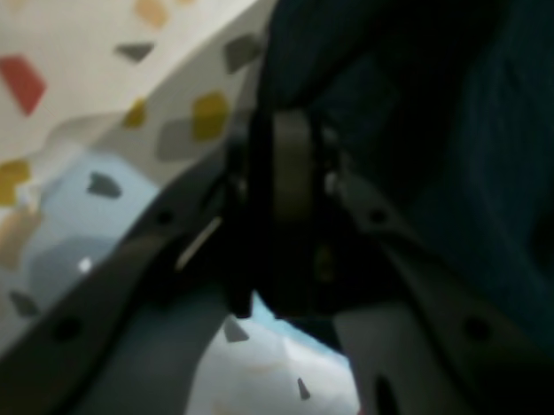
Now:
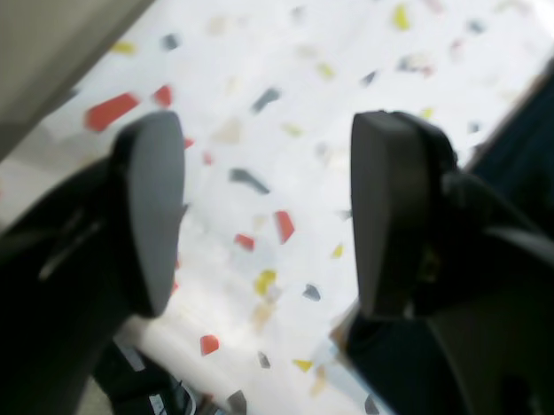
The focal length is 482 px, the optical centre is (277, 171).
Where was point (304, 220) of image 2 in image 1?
[59, 69]
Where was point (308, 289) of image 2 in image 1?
[96, 182]
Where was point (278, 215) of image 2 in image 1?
[3, 64]
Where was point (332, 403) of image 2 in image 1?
hidden
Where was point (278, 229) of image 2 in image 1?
[11, 89]
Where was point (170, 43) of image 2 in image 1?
out of view
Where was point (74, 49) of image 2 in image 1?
out of view
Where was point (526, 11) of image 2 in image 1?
out of view
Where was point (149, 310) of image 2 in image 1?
on the gripper
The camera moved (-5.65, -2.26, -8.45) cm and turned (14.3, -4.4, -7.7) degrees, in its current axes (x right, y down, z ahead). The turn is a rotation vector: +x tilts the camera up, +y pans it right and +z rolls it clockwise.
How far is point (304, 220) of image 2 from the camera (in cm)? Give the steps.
In image 1: (59, 69)
Lens distortion: small
Without the rotation = (59, 69) rotated by (-14.3, 4.4, 7.7) degrees = (114, 168)
Shift in x = 114 - 304 = -190 px
Pixels from centre = 114 - 277 = -163 px
Depth = (focal length · move right - pixels from centre · move ahead) / shift = (482 · (-5.65) - (-163) · (-8.45)) / (-190) = (-2723.3 - 1377.35) / (-190) = -4100.65 / (-190) = 21.6 cm
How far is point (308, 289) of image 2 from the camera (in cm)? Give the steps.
In image 1: (96, 182)
Lens distortion: small
Without the rotation = (96, 182) rotated by (-14.3, 4.4, 7.7) degrees = (124, 281)
Shift in x = 124 - 308 = -184 px
Pixels from centre = 124 - 277 = -153 px
Depth = (focal length · move right - pixels from centre · move ahead) / shift = (482 · (-5.65) - (-153) · (-8.45)) / (-184) = (-2723.3 - 1292.85) / (-184) = -4016.15 / (-184) = 21.8 cm
